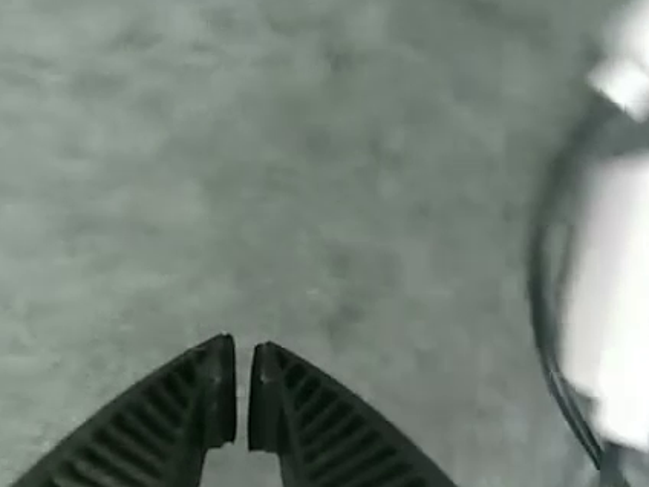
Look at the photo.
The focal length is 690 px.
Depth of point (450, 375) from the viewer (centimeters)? 16.0 cm
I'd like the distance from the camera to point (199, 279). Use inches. 5.9 in
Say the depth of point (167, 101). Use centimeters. 14.2 cm
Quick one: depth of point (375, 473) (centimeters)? 9.5 cm
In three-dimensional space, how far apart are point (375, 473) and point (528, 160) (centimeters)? 8.7 cm
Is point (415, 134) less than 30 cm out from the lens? Yes
